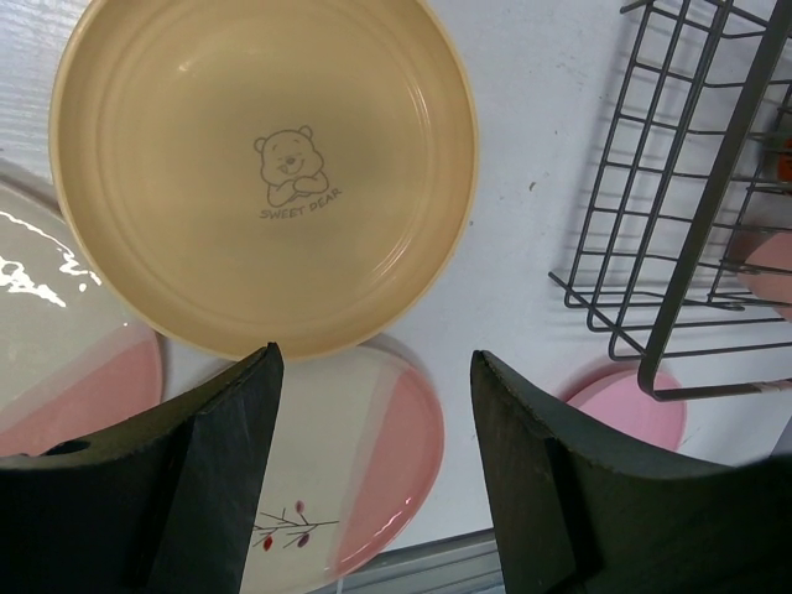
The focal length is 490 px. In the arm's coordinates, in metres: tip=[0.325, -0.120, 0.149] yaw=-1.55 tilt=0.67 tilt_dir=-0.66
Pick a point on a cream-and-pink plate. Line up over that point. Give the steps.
Cream-and-pink plate: pixel (81, 370)
Going straight down, the gripper lands at: (274, 247)
Error right in the picture ≈ -0.102 m
Error up in the picture ≈ -0.053 m
Picture right, in the arm's axes = (cos(yaw), sin(yaw)) = (cos(-1.55), sin(-1.55)) = (0.021, -1.000)
Picture up, in the arm's axes = (-sin(yaw), cos(yaw)) = (1.000, 0.021)
Move = error right · picture right + error up · picture up = -0.102 · (0.021, -1.000) + (-0.053) · (1.000, 0.021) = (-0.055, 0.101) m
Goal = tip + move = (0.325, -0.120) + (-0.055, 0.101) = (0.270, -0.019) m
Distance to move = √((-0.055)² + 0.101²) = 0.115 m
Already lined up (within 0.02 m)? 0.115 ≥ 0.02, so no
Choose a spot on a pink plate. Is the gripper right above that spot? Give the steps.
Pink plate: pixel (614, 399)
Going straight down, the gripper lands at: (274, 247)
Error right in the picture ≈ 0.294 m
Error up in the picture ≈ -0.176 m
Picture right, in the arm's axes = (cos(yaw), sin(yaw)) = (cos(-1.55), sin(-1.55)) = (0.021, -1.000)
Picture up, in the arm's axes = (-sin(yaw), cos(yaw)) = (1.000, 0.021)
Move = error right · picture right + error up · picture up = 0.294 · (0.021, -1.000) + (-0.176) · (1.000, 0.021) = (-0.170, -0.298) m
Goal = tip + move = (0.325, -0.120) + (-0.170, -0.298) = (0.155, -0.418) m
Distance to move = √((-0.170)² + (-0.298)²) = 0.343 m
Lined up (within 0.02 m)? 0.343 ≥ 0.02, so no
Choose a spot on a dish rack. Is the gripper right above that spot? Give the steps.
Dish rack: pixel (688, 192)
Going straight down, the gripper lands at: (274, 247)
Error right in the picture ≈ 0.332 m
Error up in the picture ≈ 0.010 m
Picture right, in the arm's axes = (cos(yaw), sin(yaw)) = (cos(-1.55), sin(-1.55)) = (0.021, -1.000)
Picture up, in the arm's axes = (-sin(yaw), cos(yaw)) = (1.000, 0.021)
Move = error right · picture right + error up · picture up = 0.332 · (0.021, -1.000) + 0.010 · (1.000, 0.021) = (0.017, -0.332) m
Goal = tip + move = (0.325, -0.120) + (0.017, -0.332) = (0.342, -0.452) m
Distance to move = √(0.017² + (-0.332)²) = 0.332 m
Lined up (within 0.02 m)? 0.332 ≥ 0.02, so no
